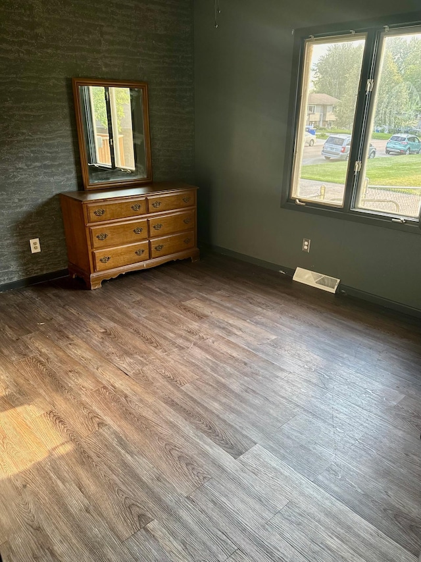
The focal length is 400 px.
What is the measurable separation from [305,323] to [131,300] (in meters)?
1.43

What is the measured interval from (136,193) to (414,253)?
7.68ft

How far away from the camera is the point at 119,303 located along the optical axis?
131 inches

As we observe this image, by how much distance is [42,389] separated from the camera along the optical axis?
231cm

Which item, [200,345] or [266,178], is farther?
[266,178]

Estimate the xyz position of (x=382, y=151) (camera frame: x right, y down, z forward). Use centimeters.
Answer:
(130, -97, 305)

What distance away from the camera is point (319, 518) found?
1.56 m

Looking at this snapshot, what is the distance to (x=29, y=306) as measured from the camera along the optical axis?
3.26m

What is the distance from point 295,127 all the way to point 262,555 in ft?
10.4

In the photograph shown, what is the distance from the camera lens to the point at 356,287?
3.42m

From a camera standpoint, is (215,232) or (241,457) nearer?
(241,457)

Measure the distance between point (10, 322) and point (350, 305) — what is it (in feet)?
8.67

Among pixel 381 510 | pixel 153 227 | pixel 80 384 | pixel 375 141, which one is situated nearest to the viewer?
pixel 381 510

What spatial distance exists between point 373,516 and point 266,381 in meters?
0.92

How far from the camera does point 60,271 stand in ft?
12.6

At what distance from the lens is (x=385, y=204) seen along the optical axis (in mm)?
3125

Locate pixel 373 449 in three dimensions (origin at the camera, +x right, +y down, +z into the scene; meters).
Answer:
(0.76, 0.79, 1.88)

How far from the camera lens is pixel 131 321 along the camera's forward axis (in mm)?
3049

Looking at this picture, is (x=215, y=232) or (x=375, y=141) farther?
(x=215, y=232)

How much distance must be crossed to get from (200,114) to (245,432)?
11.5 ft

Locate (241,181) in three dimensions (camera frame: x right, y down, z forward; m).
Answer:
(0.31, -1.01, 4.13)

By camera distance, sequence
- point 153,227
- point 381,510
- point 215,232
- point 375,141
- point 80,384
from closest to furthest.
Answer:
point 381,510
point 80,384
point 375,141
point 153,227
point 215,232

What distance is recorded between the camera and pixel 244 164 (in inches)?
159
